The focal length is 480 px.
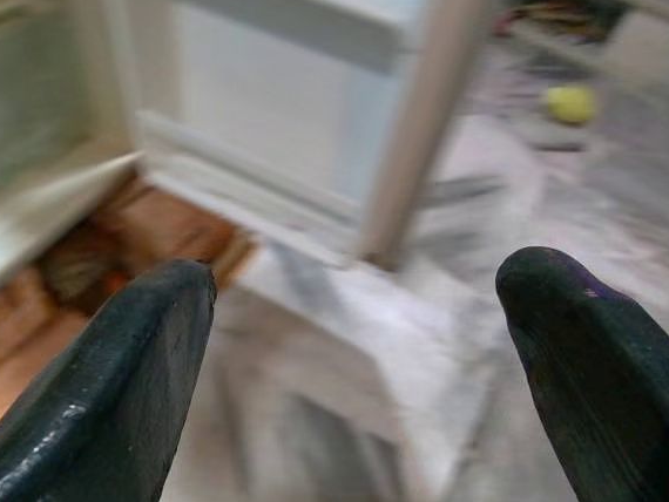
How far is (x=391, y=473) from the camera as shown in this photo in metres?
0.827

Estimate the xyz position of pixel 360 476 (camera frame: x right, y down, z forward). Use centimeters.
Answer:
(4.5, 38.8, 81.8)

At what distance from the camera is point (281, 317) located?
3.138 feet

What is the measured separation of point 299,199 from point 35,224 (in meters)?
0.391

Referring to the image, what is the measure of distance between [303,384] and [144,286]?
0.842 meters

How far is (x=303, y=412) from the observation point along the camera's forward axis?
857mm

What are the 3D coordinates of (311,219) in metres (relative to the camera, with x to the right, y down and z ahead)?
(-0.030, -0.040, 0.614)

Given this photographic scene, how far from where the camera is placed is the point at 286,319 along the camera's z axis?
955mm

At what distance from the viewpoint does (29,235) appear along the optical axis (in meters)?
0.656

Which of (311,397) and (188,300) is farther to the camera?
(311,397)

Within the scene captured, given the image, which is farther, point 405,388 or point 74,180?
point 405,388

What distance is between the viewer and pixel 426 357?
37.78 inches

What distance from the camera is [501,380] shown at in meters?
0.957

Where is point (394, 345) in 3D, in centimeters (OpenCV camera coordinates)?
(12.2, 19.0, 96.3)

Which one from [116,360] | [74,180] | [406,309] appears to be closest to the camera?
[116,360]

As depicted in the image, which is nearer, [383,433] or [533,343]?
[533,343]

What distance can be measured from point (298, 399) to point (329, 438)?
3.39 inches

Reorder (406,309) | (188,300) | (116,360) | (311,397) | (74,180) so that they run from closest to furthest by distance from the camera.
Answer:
(116,360) < (188,300) < (74,180) < (311,397) < (406,309)

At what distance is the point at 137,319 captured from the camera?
0.068 m

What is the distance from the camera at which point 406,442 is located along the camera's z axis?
856mm

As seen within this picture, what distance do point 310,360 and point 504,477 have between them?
0.401m

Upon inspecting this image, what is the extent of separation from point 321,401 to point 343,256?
1.191ft

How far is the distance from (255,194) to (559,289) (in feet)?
1.919
